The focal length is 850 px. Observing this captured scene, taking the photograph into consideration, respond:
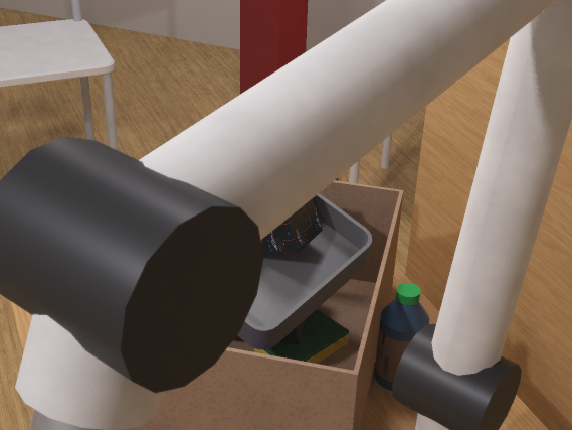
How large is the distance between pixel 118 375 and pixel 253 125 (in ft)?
0.447

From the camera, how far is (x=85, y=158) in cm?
38.7

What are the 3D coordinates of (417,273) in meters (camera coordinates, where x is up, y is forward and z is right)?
(-0.111, 1.611, 0.251)

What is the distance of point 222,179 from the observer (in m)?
0.396

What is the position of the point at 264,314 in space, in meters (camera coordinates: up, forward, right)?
(-0.127, 1.084, -0.027)

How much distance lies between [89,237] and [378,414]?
79.2cm

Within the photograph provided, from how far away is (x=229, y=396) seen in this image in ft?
3.127

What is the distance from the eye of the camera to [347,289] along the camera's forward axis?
1296 millimetres

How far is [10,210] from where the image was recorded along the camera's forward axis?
0.376 meters

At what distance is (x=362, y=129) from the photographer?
459 mm

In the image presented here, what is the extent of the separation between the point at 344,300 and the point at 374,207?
0.148m

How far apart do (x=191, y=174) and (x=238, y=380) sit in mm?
581

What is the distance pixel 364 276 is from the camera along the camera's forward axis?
1.310 metres

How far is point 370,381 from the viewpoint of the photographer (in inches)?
44.23

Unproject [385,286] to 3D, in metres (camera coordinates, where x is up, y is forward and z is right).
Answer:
(-0.096, 1.139, 0.134)

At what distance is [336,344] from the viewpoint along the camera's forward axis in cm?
116.5

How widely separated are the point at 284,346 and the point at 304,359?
0.034 meters
